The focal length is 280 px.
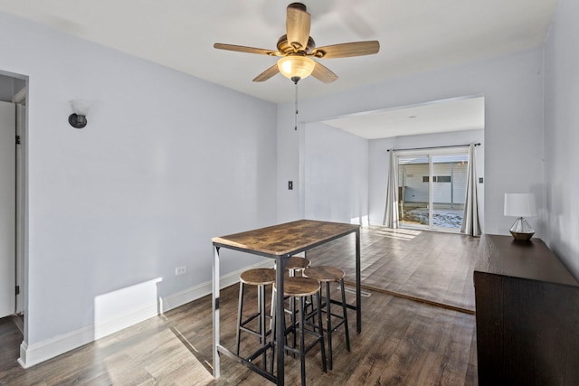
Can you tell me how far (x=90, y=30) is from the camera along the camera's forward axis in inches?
88.0

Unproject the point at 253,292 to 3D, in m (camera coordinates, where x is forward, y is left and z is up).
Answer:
(3.45, 0.44, -1.22)

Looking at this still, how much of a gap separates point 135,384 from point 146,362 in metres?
0.24

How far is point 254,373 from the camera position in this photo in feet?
6.56

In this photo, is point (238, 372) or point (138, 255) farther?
point (138, 255)

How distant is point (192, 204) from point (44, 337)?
1.64 metres

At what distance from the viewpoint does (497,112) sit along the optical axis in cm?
271

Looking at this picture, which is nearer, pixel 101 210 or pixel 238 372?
pixel 238 372

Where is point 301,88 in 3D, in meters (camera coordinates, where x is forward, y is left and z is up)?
(3.65, -0.16, 1.36)

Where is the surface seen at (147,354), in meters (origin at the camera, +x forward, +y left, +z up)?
(2.23, 1.13, -1.28)

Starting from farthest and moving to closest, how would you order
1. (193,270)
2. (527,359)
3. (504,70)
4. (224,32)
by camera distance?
(193,270), (504,70), (224,32), (527,359)

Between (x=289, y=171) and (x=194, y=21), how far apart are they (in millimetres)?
2465

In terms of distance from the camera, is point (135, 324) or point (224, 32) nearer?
point (224, 32)

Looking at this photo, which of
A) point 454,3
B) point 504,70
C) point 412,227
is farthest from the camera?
point 412,227

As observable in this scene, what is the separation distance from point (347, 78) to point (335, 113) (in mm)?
588

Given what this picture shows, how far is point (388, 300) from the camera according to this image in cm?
321

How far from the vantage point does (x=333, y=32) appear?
2.25 meters

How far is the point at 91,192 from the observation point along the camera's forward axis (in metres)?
2.44

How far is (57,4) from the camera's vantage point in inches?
75.5

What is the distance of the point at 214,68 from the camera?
2986 mm

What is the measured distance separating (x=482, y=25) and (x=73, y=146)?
341 cm

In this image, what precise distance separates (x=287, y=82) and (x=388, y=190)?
5.47 metres

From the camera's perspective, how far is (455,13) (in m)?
2.01
